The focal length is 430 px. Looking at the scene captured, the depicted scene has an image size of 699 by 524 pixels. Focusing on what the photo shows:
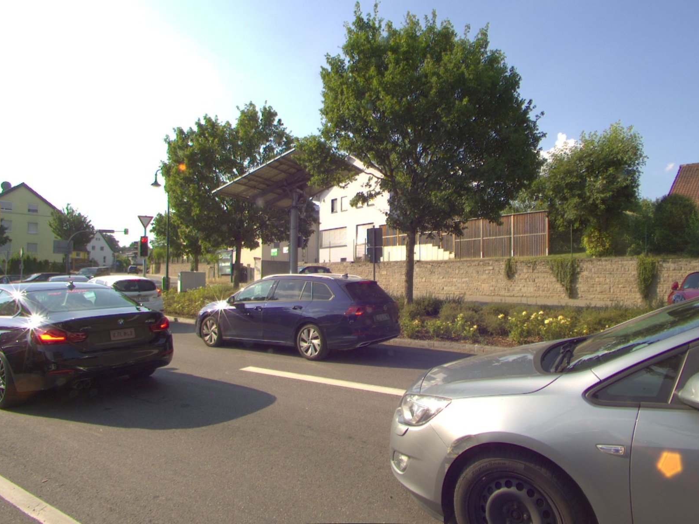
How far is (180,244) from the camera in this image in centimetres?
2900

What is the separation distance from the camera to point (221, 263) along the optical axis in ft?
169

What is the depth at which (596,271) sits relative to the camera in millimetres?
19979

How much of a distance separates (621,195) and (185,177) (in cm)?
1981

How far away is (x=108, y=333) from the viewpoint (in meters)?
5.10

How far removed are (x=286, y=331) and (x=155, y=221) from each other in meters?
25.6

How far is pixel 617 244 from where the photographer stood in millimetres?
21298

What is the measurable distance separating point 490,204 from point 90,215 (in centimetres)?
6012

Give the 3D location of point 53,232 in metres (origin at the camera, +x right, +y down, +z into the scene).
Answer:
(-42.29, -4.11, 61.86)

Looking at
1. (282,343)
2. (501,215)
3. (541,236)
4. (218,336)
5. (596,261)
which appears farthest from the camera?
(541,236)

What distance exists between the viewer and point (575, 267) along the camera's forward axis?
20659 millimetres

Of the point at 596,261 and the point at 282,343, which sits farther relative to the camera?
the point at 596,261

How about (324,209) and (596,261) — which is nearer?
(596,261)

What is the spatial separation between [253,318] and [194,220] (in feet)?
32.6

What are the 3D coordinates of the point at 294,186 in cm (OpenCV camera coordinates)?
(-199, -261, 1550)

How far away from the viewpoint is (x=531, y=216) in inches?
978

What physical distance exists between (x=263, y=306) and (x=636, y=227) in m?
19.7

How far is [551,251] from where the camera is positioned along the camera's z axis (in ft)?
87.9

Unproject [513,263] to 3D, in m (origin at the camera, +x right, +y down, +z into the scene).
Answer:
(8.90, 0.11, 23.19)

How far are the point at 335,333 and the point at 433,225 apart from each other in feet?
22.2

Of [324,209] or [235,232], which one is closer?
[235,232]

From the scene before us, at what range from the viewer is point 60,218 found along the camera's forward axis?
5373 centimetres

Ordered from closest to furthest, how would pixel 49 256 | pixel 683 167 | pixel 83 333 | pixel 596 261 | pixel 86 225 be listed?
pixel 83 333 → pixel 596 261 → pixel 683 167 → pixel 86 225 → pixel 49 256
